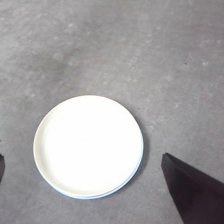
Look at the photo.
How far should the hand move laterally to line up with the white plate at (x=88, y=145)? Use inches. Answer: Right: 0.4 inches
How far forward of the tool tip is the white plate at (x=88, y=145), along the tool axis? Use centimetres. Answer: 26.6 centimetres
